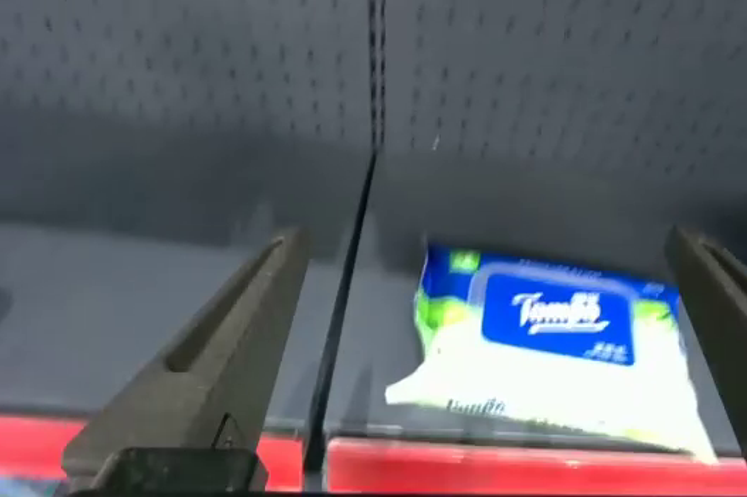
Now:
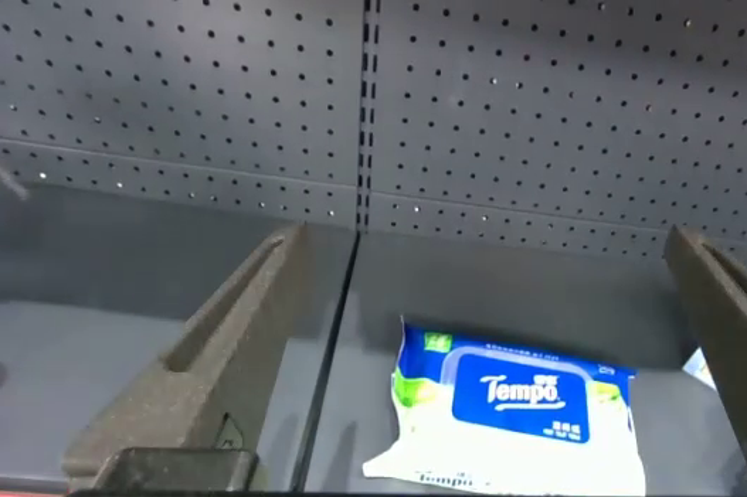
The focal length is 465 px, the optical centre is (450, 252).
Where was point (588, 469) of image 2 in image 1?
[634, 394]
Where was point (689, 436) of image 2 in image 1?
hidden
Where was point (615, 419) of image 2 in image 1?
[664, 341]
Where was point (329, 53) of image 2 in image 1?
out of view
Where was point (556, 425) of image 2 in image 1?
[598, 346]
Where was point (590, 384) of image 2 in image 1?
[635, 303]
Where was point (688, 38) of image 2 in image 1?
out of view
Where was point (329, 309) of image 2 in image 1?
[345, 231]
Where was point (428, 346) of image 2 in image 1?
[454, 265]
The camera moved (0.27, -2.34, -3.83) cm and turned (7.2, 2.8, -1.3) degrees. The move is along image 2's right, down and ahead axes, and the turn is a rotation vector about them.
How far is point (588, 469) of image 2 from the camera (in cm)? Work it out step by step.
Match in image 1: (634, 394)
Lens distortion: small
Without the rotation = (634, 394) rotated by (-7.2, -2.8, 1.3) degrees = (612, 462)
Shift in x = 612 - 588 = 24 px
Pixels from centre = 612 - 450 = 162 px
Depth = (focal length · move right - pixels from centre · move ahead) / shift = (465 · 0.27 - 162 · (-3.83)) / 24 = (125.55 - (-620.46)) / 24 = 746.01 / 24 = 31.1 cm
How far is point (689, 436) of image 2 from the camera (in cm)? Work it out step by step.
Match in image 1: hidden, so can't triangulate
Depth ≈ 38.6 cm
